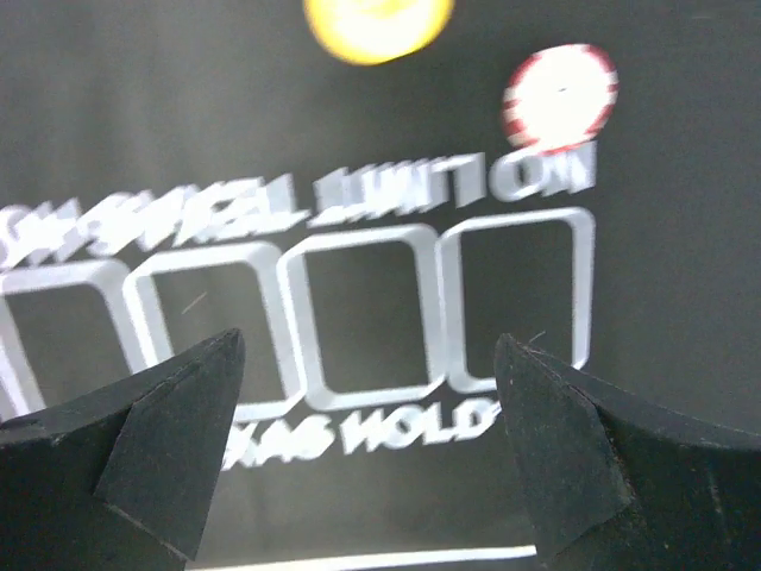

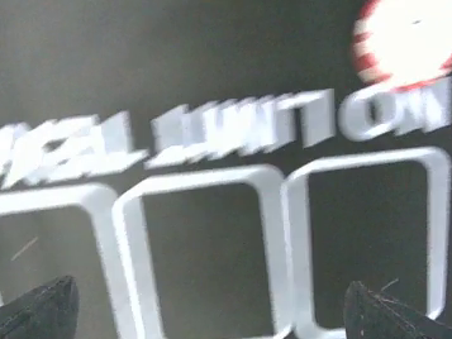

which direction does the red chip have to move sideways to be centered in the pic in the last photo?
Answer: left
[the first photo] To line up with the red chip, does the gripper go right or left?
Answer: right
